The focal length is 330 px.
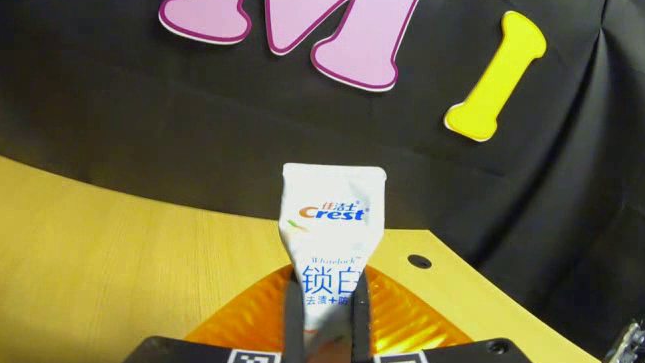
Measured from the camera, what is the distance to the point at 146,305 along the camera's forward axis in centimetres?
31.1

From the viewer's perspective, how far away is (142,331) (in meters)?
0.274

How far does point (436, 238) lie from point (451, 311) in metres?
0.282

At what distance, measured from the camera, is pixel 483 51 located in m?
0.495

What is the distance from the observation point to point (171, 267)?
1.275 ft

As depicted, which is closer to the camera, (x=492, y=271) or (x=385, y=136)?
(x=385, y=136)

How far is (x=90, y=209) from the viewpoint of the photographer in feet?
1.323

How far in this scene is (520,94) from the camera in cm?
58.4

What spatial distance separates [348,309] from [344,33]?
41.4cm

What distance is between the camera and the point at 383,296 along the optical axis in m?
0.117

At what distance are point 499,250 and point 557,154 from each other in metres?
0.348

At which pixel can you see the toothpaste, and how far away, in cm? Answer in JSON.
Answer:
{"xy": [329, 263], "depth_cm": 12.9}

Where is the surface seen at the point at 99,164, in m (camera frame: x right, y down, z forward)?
(-0.357, -0.014, 0.425)

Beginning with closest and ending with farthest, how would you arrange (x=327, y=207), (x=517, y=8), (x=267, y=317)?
1. (x=267, y=317)
2. (x=327, y=207)
3. (x=517, y=8)

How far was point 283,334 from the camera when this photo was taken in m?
0.093

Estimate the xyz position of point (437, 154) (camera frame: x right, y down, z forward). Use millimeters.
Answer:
(228, -56, 605)

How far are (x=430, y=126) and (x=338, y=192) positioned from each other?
472 mm

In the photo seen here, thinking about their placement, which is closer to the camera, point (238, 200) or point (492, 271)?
point (238, 200)
